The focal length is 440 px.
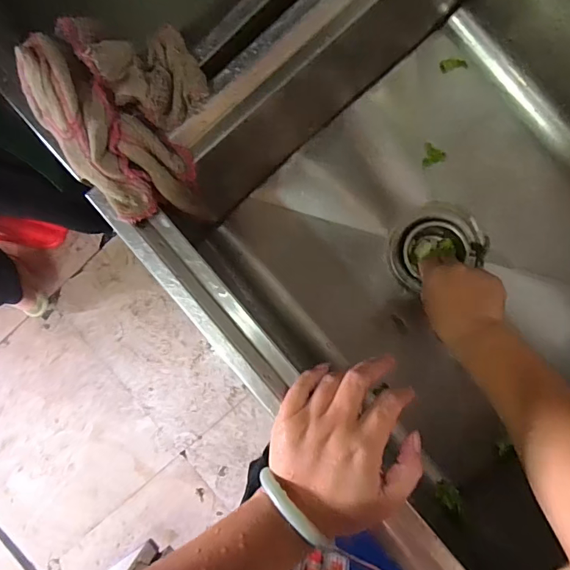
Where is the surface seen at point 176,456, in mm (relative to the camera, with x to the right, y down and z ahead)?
(-311, 493, 1244)

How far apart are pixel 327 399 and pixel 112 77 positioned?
304 mm

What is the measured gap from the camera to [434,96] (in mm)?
585

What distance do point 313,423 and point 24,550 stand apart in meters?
1.373

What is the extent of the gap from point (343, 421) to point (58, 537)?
52.30 inches

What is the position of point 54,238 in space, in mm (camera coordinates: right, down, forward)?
(-651, -132, 1229)

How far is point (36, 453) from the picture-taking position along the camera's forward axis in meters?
1.279

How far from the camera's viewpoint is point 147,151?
354 mm

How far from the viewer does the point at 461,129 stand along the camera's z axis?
586mm

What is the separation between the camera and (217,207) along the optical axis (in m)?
0.569

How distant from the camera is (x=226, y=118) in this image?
375mm

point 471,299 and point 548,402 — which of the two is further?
point 471,299

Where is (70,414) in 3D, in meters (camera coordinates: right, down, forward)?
(-0.624, 0.376, 1.258)

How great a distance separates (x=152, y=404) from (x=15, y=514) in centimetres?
52.9

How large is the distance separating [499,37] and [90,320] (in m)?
1.161

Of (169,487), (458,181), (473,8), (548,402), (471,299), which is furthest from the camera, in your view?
(169,487)

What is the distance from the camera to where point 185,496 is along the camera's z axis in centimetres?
123.1

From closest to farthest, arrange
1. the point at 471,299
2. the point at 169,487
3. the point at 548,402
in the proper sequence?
1. the point at 548,402
2. the point at 471,299
3. the point at 169,487

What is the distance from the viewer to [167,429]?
1.250m

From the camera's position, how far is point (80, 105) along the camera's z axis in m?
0.338

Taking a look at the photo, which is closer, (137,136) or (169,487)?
(137,136)

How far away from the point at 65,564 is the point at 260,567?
4.197 feet

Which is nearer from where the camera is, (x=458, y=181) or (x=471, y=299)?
(x=471, y=299)
